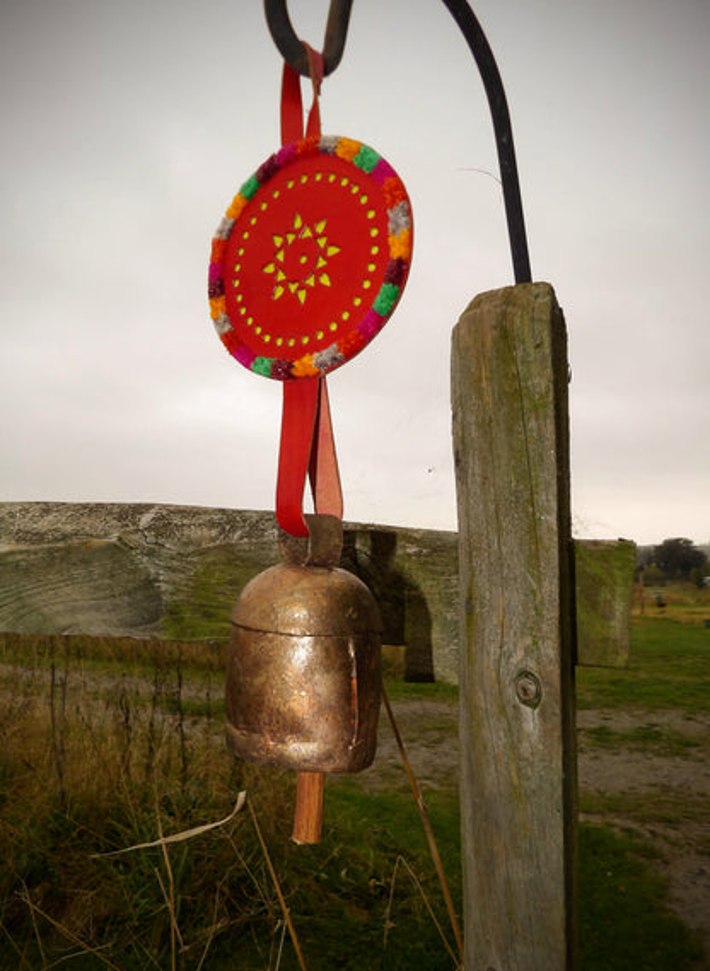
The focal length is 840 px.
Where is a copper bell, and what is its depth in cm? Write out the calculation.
Position in the image: (306, 662)
Opposite edges: (299, 840), (309, 516)
Span in pixels = √((309 − 299)² + (840 − 516)²) = 324 px
Real span ≈ 12.7 cm
Distance from the camera = focal length × real span ÷ span in pixels = 840 × 12.7 ÷ 324 = 32.9 cm
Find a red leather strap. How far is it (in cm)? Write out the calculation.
Position in the image: (304, 389)
Opposite edges: (308, 48), (308, 533)
Span in pixels = 533 − 48 = 485 px
Real span ≈ 20.7 cm
Distance from the camera = focal length × real span ÷ span in pixels = 840 × 20.7 ÷ 485 = 35.9 cm
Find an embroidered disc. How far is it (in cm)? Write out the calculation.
Position in the image: (309, 258)
Opposite edges: (258, 372), (360, 144)
Span in pixels = √((360 − 258)² + (372 − 144)²) = 250 px
Real span ≈ 10.5 cm
Distance from the camera = focal length × real span ÷ span in pixels = 840 × 10.5 ÷ 250 = 35.3 cm
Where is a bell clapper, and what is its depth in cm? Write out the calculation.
Position in the image: (308, 808)
Opposite edges: (306, 842), (311, 772)
Span in pixels = √((311 − 306)² + (842 − 772)²) = 70 px
Real span ≈ 2.9 cm
Distance from the camera = focal length × real span ÷ span in pixels = 840 × 2.9 ÷ 70 = 34.8 cm
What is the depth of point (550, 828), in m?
0.322
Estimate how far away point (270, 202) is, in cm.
36.3
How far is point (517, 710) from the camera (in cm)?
33.2
